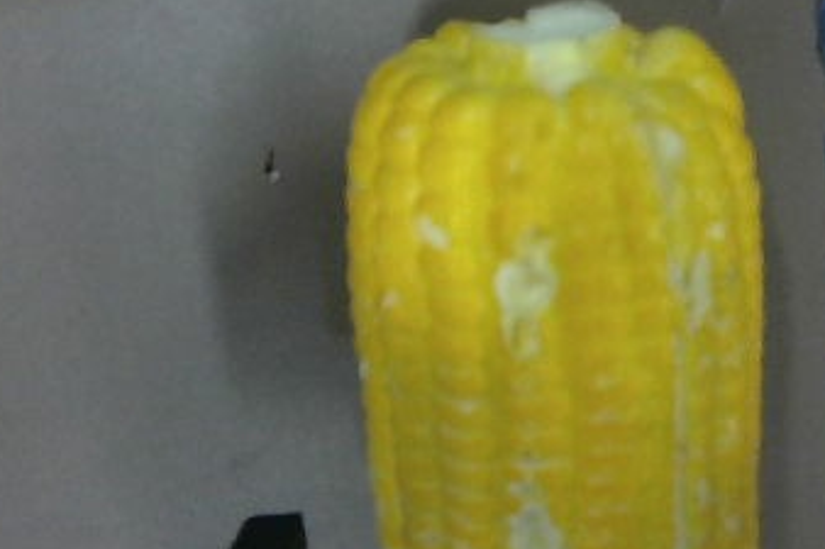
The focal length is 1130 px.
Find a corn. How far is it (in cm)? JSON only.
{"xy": [557, 201], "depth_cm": 11.7}
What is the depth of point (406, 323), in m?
0.124
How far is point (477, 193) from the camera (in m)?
0.118
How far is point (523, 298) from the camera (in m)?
0.118
